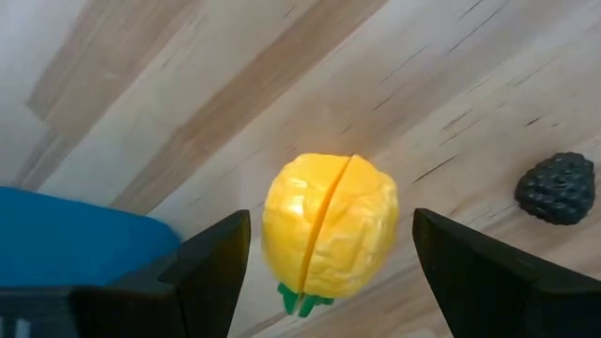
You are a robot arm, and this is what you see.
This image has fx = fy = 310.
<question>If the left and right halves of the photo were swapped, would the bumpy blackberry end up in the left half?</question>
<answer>yes</answer>
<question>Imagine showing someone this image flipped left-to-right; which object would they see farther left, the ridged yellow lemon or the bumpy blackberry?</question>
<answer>the bumpy blackberry</answer>
